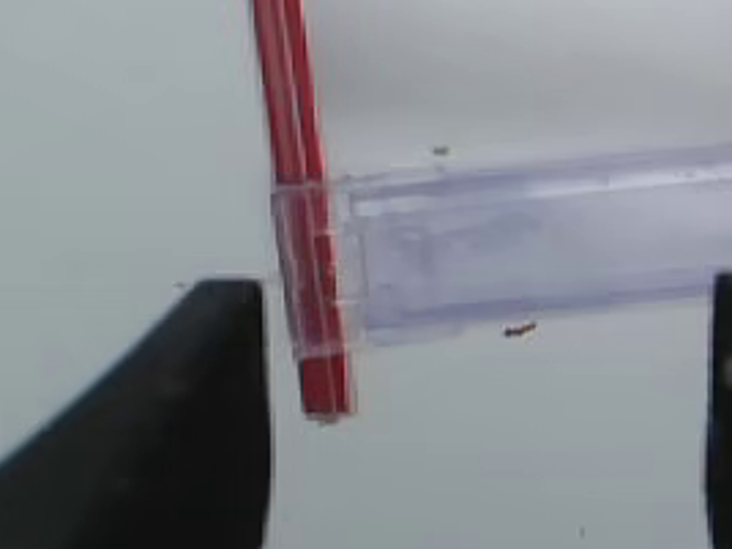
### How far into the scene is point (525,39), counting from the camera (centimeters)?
I'd say 27.6 centimeters.

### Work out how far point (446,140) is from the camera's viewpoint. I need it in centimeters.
The depth is 28.6 centimeters.

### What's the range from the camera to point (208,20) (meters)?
Point (208,20) sits about 0.278 meters away.

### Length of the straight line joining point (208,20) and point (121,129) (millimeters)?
Straight line: 31 millimeters.

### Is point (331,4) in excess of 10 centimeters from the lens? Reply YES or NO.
YES

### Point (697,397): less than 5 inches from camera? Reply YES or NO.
NO

